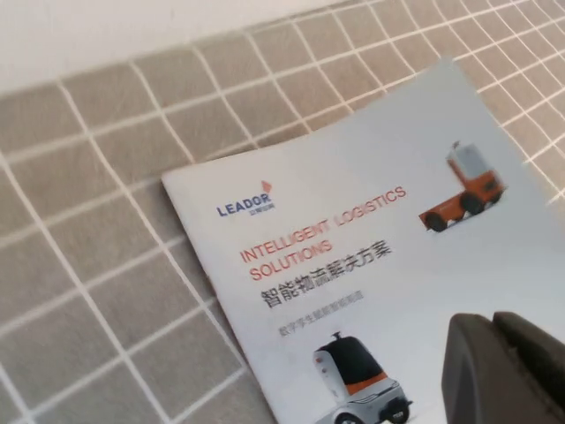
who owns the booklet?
can't tell from the photo.
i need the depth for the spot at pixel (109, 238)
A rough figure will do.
I'd estimate 13 inches.
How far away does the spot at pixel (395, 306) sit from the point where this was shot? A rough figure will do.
The spot at pixel (395, 306) sits about 15 inches away.
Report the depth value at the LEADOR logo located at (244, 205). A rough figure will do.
About 15 inches from the camera.
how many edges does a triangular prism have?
a triangular prism has nine edges.
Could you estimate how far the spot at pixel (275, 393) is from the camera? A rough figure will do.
I'd say 13 inches.
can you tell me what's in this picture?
a light-colored printed booklet with text and pictures of small orange vehicles lies on a grey-brown tiled surface, with a dark gripper tip at the lower right.
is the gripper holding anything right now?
it doesn't look like it's holding anything, though its dark tip covers part of the booklet in view.
